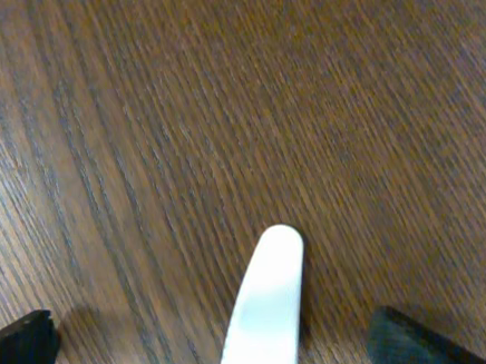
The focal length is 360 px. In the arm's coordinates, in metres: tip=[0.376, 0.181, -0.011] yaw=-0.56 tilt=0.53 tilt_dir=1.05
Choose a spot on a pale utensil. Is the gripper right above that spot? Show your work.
Pale utensil: pixel (264, 312)
Going straight down, the gripper lands at: (212, 322)
Gap right in the picture ≈ 0.014 m
Gap up in the picture ≈ 0.004 m
Picture right, in the arm's axes = (cos(yaw), sin(yaw)) = (cos(-0.56), sin(-0.56)) = (0.847, -0.531)
Picture up, in the arm's axes = (-sin(yaw), cos(yaw)) = (0.531, 0.847)
Move = gap right × picture right + gap up × picture up = 0.014 × (0.847, -0.531) + 0.004 × (0.531, 0.847) = (0.014, -0.004) m
Goal = tip + move = (0.376, 0.181) + (0.014, -0.004) = (0.390, 0.177) m
Distance to move = √(0.014² + (-0.004)²) = 0.015 m
Lined up (within 0.02 m)? 0.015 < 0.02, so yes
